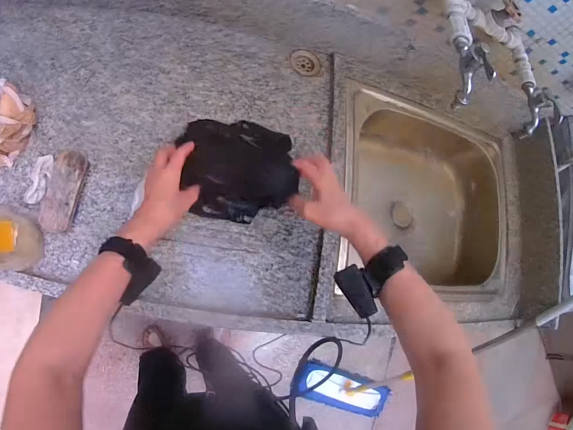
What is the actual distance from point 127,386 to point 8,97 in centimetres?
123.6

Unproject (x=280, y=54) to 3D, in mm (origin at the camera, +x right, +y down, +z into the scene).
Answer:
(-2, -341, 699)

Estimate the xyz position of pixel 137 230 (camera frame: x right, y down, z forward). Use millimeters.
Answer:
(-175, 20, 391)

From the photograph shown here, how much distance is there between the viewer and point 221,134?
1.740 ft

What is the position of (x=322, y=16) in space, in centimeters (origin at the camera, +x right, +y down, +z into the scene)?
(8.7, -39.0, 62.0)

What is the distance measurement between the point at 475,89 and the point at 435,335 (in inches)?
29.51

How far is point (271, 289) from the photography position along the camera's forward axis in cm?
61.1

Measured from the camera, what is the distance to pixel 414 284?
1.259 ft

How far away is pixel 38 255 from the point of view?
1.502ft

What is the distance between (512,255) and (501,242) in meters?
0.069

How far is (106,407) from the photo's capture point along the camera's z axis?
118.7 centimetres

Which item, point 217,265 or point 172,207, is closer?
point 172,207

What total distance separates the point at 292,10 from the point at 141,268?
55.1 cm

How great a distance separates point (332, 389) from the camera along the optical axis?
1.519m

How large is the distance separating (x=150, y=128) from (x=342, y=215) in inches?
14.48

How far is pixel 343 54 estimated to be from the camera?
743 mm

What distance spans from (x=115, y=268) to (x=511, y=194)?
3.701ft

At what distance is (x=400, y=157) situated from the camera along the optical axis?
94.8cm

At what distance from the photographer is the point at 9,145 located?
0.454 m

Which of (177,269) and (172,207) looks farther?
(177,269)
